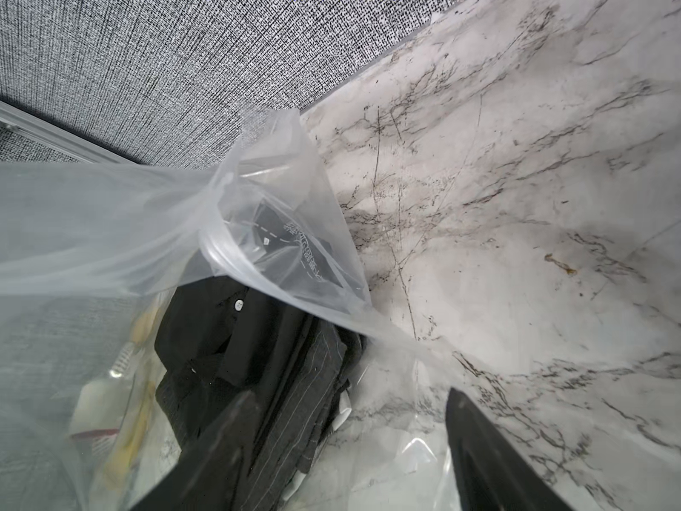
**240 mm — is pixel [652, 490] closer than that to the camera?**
yes

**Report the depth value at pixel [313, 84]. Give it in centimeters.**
41.9 cm

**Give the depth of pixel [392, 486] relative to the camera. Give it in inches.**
8.2 in

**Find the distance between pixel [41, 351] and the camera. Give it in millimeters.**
671 mm

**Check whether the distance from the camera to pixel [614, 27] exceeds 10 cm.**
yes

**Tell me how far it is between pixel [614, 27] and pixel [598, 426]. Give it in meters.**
0.242 m

